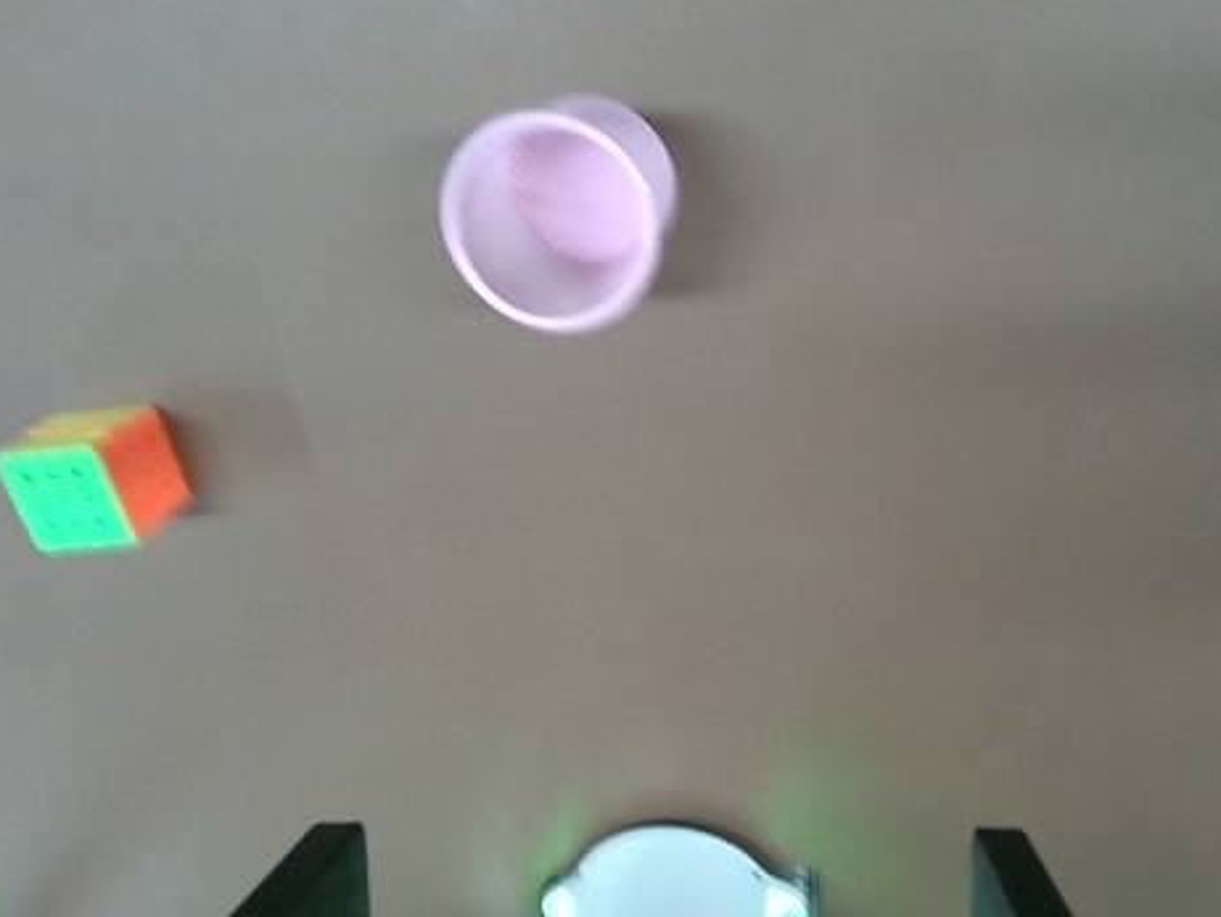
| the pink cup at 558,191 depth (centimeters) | 51 |
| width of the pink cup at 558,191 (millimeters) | 91 |
